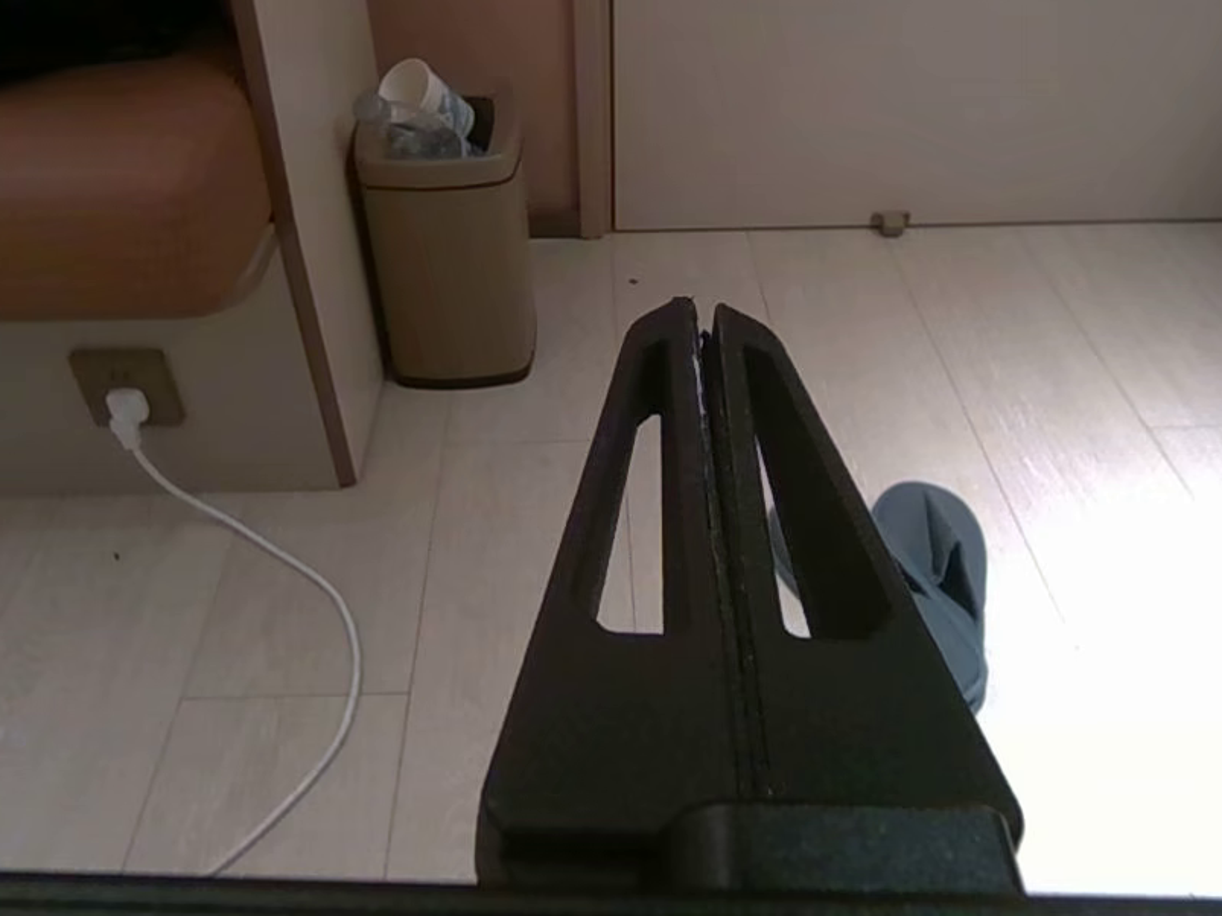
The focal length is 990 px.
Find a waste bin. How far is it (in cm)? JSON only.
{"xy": [445, 203], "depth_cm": 100.6}
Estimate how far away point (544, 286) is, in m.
1.316
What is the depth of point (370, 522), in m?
1.000
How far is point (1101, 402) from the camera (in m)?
1.137
